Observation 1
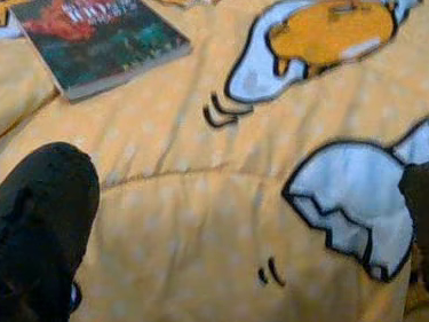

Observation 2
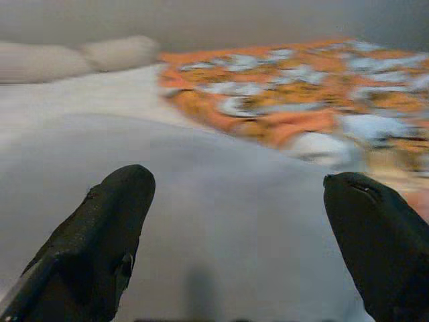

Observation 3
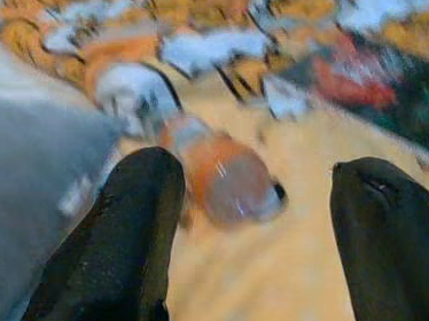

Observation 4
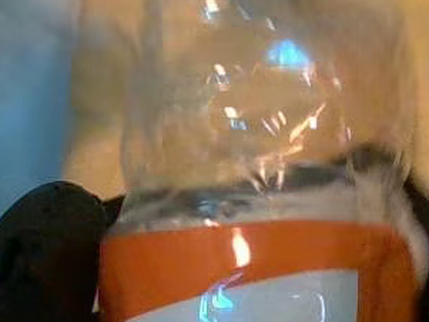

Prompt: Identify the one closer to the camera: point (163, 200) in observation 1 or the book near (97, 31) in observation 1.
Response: Point (163, 200) in observation 1.

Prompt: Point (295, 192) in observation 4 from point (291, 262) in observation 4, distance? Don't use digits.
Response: One centimetre.

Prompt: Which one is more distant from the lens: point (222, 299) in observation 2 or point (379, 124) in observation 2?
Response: Point (379, 124) in observation 2.

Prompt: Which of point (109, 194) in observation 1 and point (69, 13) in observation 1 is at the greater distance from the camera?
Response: Point (69, 13) in observation 1.

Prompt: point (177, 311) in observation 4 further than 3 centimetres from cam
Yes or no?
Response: Yes.

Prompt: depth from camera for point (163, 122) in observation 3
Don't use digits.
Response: Forty-nine centimetres.

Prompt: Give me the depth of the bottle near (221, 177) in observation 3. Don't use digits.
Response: Thirty-three centimetres.

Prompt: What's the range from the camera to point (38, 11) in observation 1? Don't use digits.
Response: Fifty-five centimetres.

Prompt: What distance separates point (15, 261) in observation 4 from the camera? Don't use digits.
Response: Seven centimetres.

